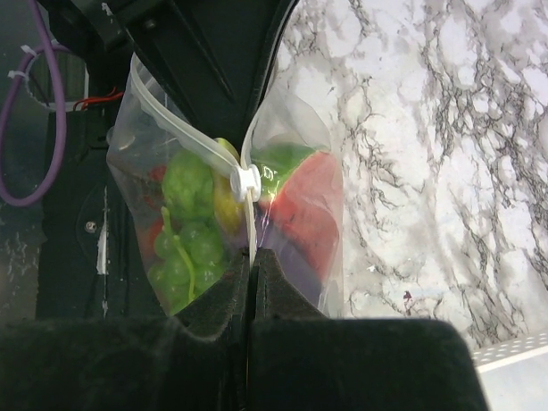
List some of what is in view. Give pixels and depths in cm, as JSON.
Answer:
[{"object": "white slider", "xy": [246, 182], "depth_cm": 14.4}]

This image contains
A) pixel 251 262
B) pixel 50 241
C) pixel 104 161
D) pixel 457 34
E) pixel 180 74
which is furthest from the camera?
pixel 457 34

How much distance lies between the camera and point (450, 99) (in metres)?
0.442

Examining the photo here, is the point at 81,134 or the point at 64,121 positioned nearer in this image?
the point at 64,121

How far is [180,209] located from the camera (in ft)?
0.681

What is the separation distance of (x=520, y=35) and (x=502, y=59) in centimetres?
5.7

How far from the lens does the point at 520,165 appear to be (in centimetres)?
42.3

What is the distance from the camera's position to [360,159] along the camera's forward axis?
405mm

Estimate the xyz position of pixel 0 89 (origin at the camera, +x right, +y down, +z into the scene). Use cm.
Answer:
(-30.3, -12.8, 38.5)

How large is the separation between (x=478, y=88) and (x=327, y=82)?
7.88 inches

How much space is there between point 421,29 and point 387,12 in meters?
0.052

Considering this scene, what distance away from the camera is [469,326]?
14.13 inches

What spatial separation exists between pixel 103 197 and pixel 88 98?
0.117m

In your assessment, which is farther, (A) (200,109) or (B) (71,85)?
(B) (71,85)

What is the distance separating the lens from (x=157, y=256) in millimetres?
224

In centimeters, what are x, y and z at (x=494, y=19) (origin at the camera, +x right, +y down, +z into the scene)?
(31.0, -26.1, 49.0)

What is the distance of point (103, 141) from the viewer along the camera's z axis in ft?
1.232

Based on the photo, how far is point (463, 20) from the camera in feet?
1.589
